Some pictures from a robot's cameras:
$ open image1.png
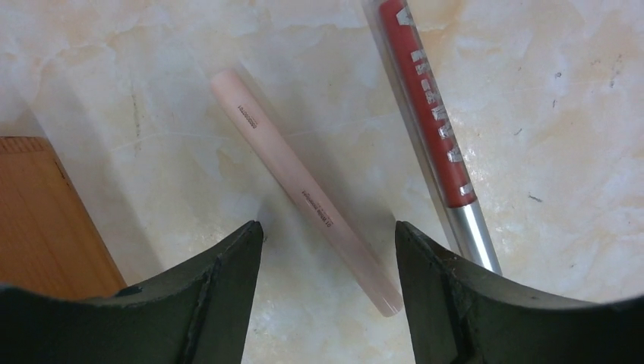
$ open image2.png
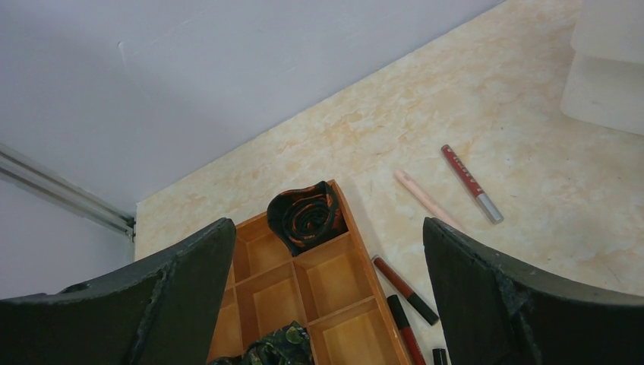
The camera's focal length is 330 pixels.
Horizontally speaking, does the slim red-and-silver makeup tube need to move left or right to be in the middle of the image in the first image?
left
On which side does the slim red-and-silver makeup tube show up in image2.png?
right
